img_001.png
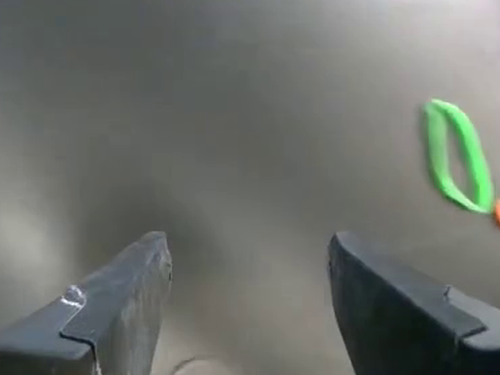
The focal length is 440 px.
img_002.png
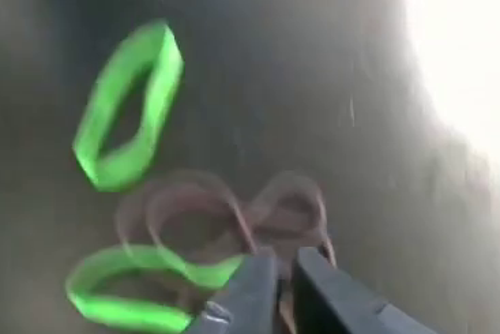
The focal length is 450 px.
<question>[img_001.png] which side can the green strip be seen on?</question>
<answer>Right</answer>
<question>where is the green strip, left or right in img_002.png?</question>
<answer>Left</answer>
